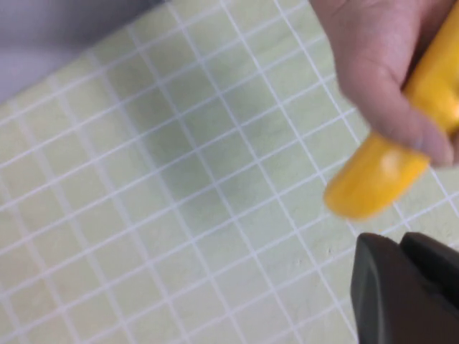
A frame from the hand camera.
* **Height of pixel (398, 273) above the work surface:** 13 inches
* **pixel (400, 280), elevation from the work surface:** 13 inches
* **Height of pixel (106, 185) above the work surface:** 0 inches
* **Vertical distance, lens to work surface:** 17 inches
